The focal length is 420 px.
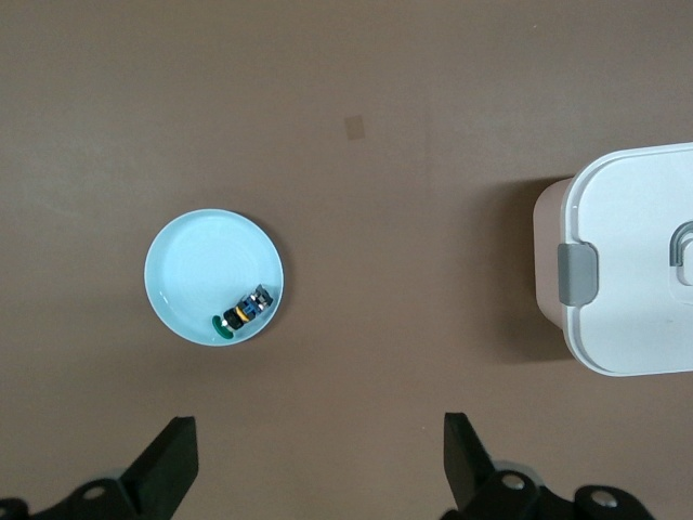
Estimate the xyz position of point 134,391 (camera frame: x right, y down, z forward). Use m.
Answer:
(-0.309, 0.182, 0.598)

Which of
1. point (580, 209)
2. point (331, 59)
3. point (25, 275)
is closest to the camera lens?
point (580, 209)

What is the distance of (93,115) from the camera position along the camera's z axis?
54.5cm

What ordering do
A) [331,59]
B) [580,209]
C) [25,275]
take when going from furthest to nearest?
[25,275] → [331,59] → [580,209]

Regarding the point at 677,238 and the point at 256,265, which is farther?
the point at 256,265

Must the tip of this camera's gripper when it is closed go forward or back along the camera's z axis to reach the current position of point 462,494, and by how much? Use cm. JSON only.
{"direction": "back", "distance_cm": 4.0}

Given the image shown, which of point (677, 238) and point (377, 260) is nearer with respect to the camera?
point (677, 238)

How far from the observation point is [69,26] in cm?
52.9

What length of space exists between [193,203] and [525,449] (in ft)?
1.938

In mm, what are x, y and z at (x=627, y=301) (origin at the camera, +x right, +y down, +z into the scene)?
(286, 38, 429)

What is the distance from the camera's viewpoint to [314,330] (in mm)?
588

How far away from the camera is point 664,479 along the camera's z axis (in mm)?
623

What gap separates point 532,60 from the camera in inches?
21.25

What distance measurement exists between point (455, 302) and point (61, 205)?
552mm

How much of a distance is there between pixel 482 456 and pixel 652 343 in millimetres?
426

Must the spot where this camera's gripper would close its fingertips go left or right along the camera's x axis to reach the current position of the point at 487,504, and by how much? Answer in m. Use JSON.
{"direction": "right", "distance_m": 0.042}

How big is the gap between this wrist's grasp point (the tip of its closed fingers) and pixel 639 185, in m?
0.412

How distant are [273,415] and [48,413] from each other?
1.069 feet

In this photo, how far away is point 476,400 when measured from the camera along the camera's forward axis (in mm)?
604

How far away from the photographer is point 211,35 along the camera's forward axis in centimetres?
53.2

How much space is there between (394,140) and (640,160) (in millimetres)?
275

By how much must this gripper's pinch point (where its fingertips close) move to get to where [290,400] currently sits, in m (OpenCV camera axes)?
(-0.075, 0.132, 0.437)

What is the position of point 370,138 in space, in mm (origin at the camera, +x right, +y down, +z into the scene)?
(28, -166, 552)

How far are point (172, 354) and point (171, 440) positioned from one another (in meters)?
0.506

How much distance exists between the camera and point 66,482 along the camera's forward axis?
0.616m

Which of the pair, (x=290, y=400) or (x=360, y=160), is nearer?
(x=360, y=160)

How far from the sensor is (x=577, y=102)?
0.547m
